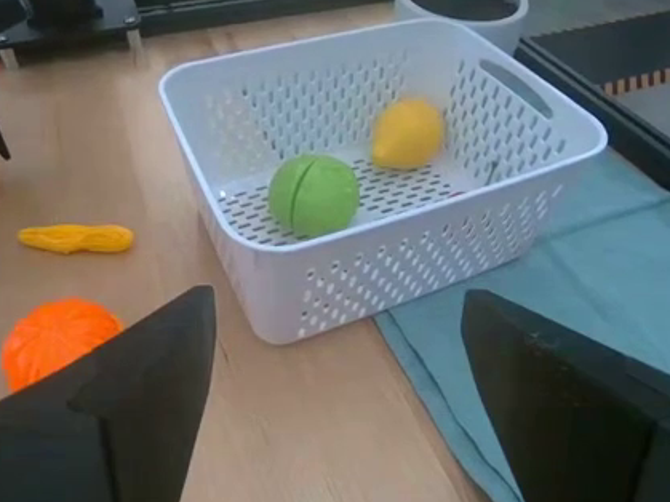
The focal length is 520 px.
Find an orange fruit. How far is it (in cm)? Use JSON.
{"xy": [66, 328], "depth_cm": 22.9}
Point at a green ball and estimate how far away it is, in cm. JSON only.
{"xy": [315, 186], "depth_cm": 28.8}
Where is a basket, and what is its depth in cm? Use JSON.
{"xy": [269, 104], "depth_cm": 32.3}
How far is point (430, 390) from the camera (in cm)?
24.7
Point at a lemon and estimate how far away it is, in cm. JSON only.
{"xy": [408, 125], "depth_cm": 33.4}
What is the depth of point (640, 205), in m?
0.337
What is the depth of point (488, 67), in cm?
31.1
